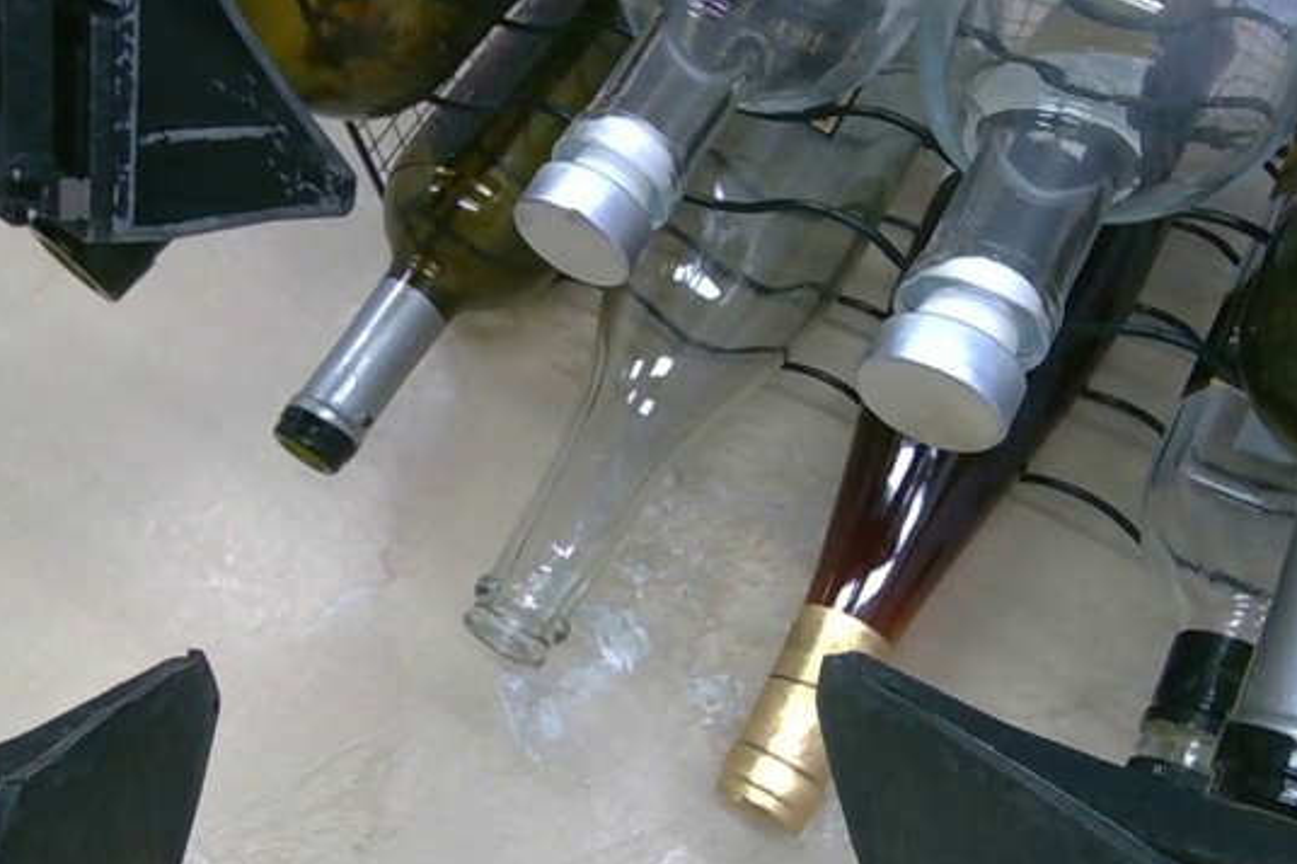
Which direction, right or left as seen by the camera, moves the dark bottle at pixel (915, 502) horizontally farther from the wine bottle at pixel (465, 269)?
Right.

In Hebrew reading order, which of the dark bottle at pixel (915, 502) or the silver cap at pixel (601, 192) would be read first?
The dark bottle.

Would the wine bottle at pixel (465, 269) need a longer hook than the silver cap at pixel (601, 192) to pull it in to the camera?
Yes.

